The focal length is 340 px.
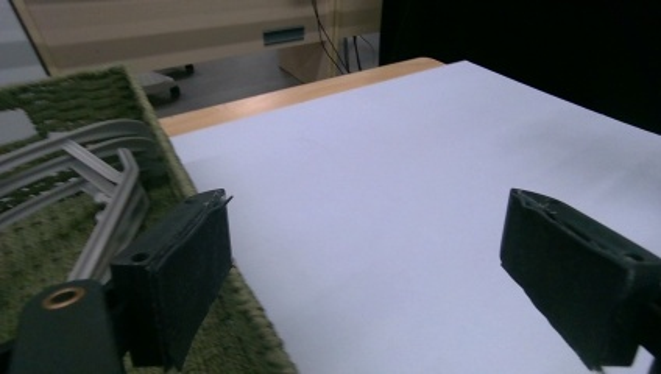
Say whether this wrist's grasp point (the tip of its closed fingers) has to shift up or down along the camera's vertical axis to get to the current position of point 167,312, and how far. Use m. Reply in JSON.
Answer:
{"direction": "down", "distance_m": 0.017}

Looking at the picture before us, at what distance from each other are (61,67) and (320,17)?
3.508 ft

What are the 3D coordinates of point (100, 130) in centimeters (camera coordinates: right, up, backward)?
(-19.8, 4.9, -28.8)

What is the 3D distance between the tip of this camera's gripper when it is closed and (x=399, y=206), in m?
0.24

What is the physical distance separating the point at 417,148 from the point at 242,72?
74.54 inches

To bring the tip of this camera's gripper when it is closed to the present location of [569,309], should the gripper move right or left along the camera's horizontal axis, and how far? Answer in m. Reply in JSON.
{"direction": "right", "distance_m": 0.043}

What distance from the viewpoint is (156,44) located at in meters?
1.27

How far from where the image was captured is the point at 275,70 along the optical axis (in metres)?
2.12

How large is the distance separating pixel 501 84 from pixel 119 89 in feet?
1.94

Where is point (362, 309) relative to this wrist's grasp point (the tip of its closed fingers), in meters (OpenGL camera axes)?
(0.014, -0.086, -0.145)

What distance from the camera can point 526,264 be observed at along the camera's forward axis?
0.290ft

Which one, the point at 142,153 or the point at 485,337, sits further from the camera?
the point at 142,153

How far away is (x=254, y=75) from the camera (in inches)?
81.33

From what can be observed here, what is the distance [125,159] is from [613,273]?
0.33m

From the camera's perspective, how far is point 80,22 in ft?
3.64

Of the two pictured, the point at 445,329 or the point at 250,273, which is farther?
the point at 250,273

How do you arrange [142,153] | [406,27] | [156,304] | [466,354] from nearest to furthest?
[156,304]
[466,354]
[142,153]
[406,27]

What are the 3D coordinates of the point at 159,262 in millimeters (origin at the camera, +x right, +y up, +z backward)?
(-33, -14, -64)

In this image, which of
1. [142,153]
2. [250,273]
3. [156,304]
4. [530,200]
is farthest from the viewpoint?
[142,153]

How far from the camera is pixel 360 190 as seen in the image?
1.201 feet

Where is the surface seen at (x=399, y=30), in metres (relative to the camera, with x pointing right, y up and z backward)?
(0.286, 0.651, -1.402)

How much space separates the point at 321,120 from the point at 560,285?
423 millimetres

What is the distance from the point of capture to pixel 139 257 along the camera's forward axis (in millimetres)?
65

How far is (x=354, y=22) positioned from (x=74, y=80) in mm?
1689

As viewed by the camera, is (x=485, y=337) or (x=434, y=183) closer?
(x=485, y=337)

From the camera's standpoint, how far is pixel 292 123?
1.542 feet

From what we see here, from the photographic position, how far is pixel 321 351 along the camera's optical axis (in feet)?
0.76
